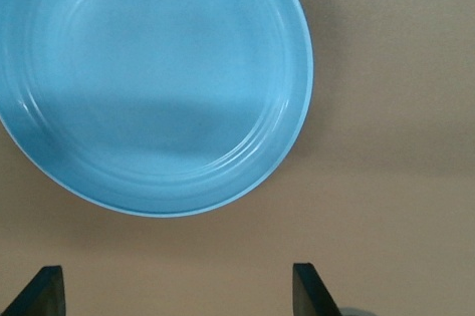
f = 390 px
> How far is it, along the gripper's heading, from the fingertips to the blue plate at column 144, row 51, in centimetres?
approximately 8.8 centimetres
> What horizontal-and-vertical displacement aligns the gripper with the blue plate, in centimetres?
left: 2.6 centimetres, then up: 9.7 centimetres
